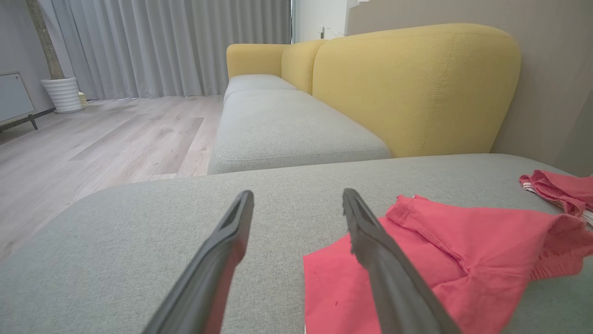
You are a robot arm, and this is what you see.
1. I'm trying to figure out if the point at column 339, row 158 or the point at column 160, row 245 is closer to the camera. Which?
point at column 160, row 245
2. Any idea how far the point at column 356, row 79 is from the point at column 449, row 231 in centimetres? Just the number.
90.5
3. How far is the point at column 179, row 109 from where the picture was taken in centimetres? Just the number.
260.3
